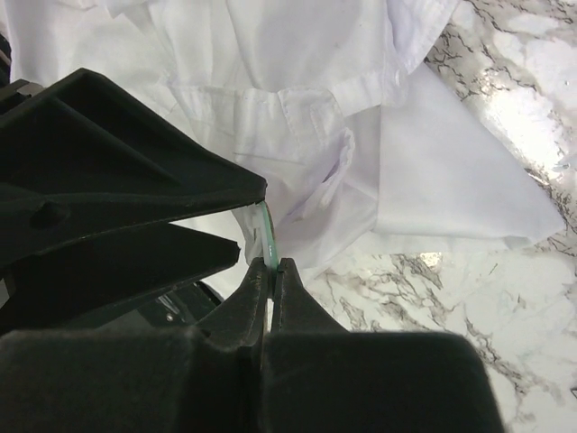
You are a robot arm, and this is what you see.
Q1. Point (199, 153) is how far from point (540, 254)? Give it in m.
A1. The distance is about 0.291 m.

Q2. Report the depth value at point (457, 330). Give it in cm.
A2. Somewhere near 34.5 cm.

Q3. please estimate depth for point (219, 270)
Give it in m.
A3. 0.168 m.

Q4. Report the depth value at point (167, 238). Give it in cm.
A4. Estimated at 16.7 cm.

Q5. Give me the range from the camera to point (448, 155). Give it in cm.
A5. Somewhere near 26.8 cm.

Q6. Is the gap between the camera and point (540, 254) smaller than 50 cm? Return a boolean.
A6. true

